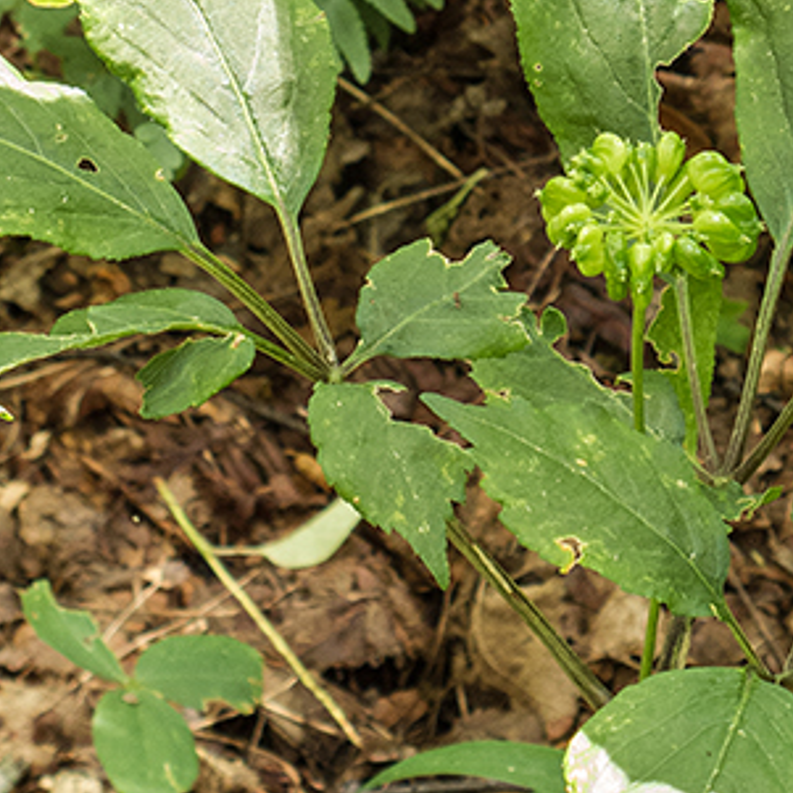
the small green plant at x=148, y=702 distance from the green flower cluster at x=649, y=212 = 277 mm.
point x=541, y=11–point x=285, y=148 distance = 71 mm.
the small green plant at x=148, y=702 z-depth = 480 mm.
depth to point x=285, y=148 = 350 mm.
the green flower cluster at x=649, y=212 z-depth = 319 mm.
point x=56, y=493 to point x=267, y=428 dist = 89 mm.
point x=56, y=493 z-depth = 588 mm.
point x=267, y=428 or point x=541, y=11 farther away = Point x=267, y=428.
